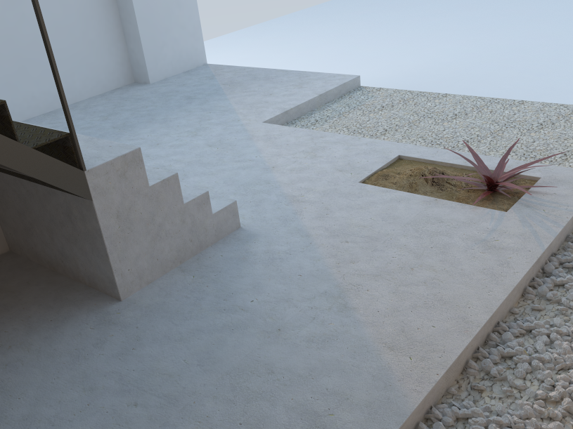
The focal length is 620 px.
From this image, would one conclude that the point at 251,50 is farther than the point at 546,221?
Yes

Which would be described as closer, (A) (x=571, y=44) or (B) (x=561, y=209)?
(B) (x=561, y=209)

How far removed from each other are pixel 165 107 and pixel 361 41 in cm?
643

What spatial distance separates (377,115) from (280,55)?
20.4ft

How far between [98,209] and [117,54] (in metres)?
4.93

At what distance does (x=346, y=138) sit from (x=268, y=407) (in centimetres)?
305

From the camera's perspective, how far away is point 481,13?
13061 mm

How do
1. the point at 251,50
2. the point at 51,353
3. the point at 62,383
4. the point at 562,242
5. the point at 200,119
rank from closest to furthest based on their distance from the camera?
1. the point at 62,383
2. the point at 51,353
3. the point at 562,242
4. the point at 200,119
5. the point at 251,50

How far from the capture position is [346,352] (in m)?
2.64

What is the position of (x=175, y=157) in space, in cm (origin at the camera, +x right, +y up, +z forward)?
(-91, 46, 509)

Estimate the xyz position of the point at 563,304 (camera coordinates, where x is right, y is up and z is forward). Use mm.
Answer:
(1326, -432, 2979)

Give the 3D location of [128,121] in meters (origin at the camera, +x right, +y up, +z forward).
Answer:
(-1.57, 0.92, 6.20)

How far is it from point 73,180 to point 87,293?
752 millimetres

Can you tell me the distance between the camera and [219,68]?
784cm

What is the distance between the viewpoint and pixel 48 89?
22.4ft

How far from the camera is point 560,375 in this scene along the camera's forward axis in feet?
8.26

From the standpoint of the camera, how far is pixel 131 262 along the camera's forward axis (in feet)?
10.5

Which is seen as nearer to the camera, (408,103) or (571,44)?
(408,103)

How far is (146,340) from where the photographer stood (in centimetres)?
287

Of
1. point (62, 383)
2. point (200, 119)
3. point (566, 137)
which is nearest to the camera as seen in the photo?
point (62, 383)

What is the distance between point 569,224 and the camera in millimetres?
3489

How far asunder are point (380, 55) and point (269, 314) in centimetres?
859

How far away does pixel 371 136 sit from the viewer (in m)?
5.36
